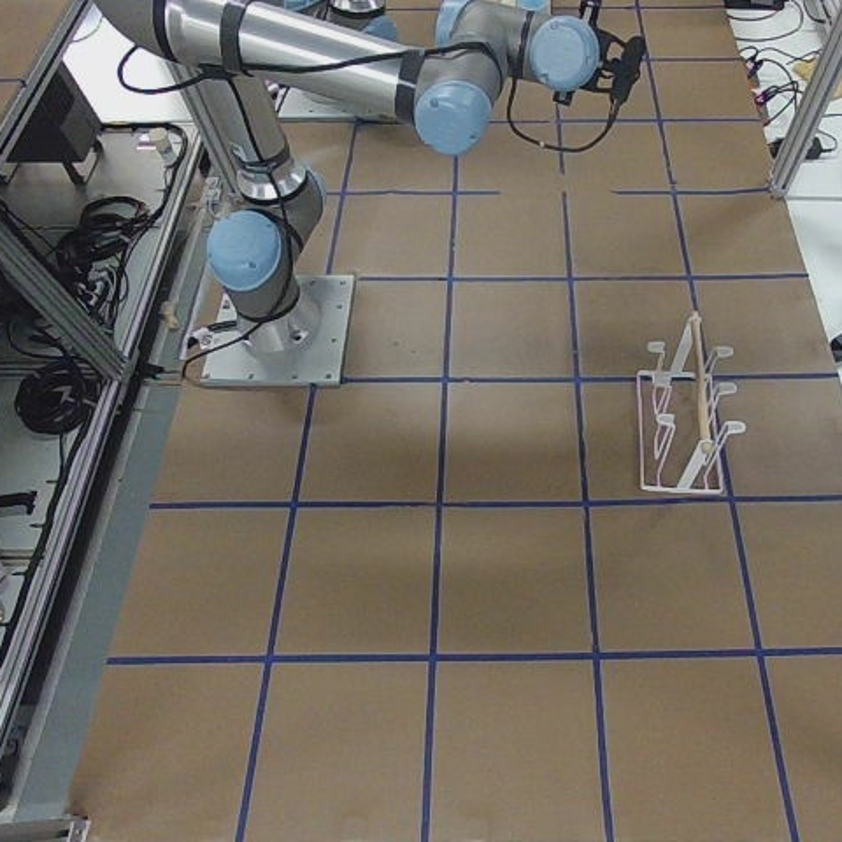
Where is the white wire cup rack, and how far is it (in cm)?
(681, 435), 111.8 cm
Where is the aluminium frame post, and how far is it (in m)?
(839, 53), 1.130 m
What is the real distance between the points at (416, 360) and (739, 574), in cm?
66.1
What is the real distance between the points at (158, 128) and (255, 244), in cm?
186.6
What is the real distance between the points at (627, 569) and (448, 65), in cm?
73.5
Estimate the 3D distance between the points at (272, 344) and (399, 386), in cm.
24.1
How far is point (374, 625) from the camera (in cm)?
96.9
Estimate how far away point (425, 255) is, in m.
1.334
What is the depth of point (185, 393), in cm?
117.1
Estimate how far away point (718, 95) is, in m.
1.576
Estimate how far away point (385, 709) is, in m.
0.911
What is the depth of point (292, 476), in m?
1.088
